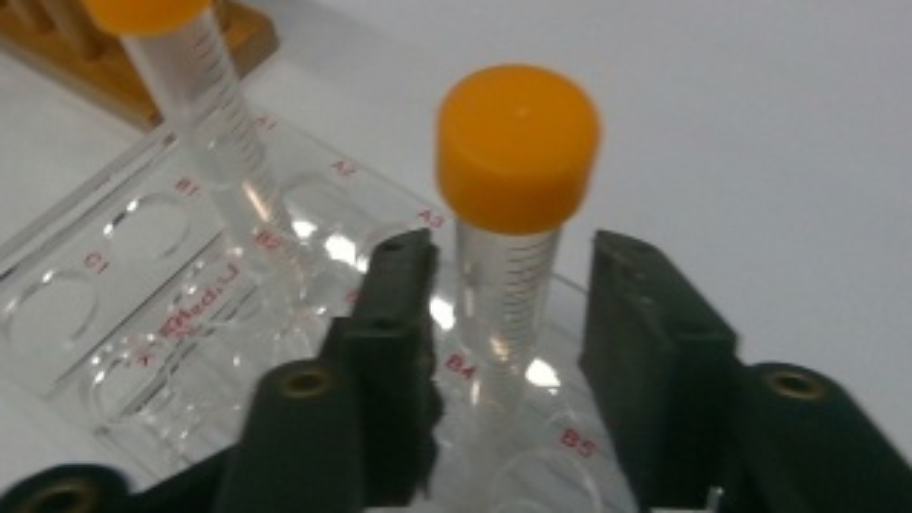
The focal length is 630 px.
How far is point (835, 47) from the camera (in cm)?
27.1
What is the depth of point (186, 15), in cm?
10.4
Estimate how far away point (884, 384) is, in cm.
18.5
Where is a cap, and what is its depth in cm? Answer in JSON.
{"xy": [515, 119], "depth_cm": 7.8}
